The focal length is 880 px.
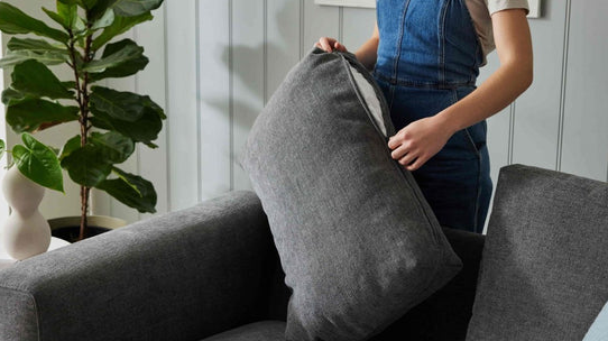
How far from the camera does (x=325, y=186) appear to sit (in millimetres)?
1623

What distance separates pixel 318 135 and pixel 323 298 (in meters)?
0.31

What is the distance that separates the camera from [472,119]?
162 cm

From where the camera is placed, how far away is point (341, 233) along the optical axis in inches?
62.8

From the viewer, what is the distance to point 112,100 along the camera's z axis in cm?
248

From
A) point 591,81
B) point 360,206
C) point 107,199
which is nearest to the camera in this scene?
point 360,206

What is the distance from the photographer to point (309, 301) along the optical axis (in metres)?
1.65

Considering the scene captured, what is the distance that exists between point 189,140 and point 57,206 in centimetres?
53

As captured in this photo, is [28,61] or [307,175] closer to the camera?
[307,175]

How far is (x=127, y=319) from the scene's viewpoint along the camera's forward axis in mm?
1685

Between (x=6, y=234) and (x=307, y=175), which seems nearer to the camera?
(x=307, y=175)

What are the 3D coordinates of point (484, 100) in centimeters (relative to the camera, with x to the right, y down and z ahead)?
(33, -13, 160)

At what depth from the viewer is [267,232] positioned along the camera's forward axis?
1978 mm

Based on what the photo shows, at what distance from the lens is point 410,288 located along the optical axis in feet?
5.12

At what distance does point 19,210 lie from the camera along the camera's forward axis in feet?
7.15

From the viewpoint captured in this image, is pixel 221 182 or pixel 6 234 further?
pixel 221 182

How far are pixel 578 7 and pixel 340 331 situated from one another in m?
1.01

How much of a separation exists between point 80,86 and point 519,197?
157cm

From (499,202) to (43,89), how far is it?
4.45 feet

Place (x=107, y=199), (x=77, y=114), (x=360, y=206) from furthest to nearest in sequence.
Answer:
(x=107, y=199)
(x=77, y=114)
(x=360, y=206)

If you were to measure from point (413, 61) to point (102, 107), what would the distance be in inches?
41.2

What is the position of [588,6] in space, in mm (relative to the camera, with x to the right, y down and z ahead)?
(674, -390, 2075)

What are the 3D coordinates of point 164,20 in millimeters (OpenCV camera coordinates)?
(-444, -476, 2798)
